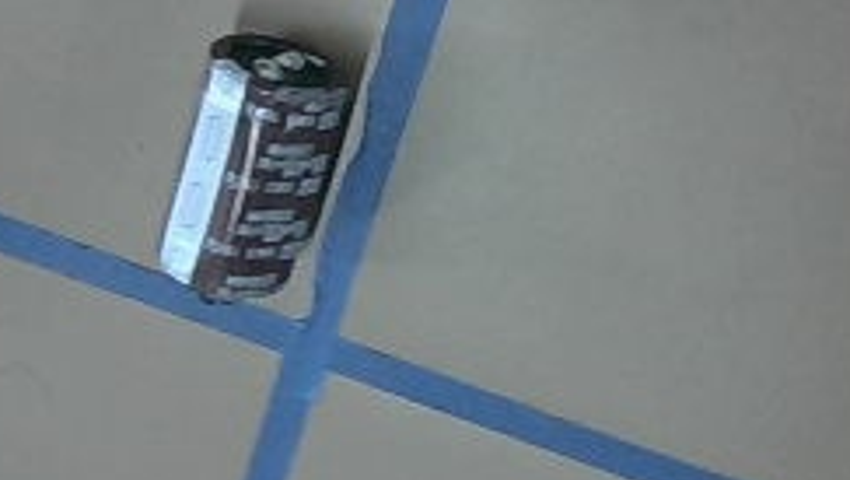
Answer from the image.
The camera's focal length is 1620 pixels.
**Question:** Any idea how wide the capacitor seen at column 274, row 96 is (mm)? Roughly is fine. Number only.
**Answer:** 30

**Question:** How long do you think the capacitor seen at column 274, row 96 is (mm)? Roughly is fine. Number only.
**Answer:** 57

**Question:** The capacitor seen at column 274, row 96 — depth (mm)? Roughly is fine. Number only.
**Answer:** 333

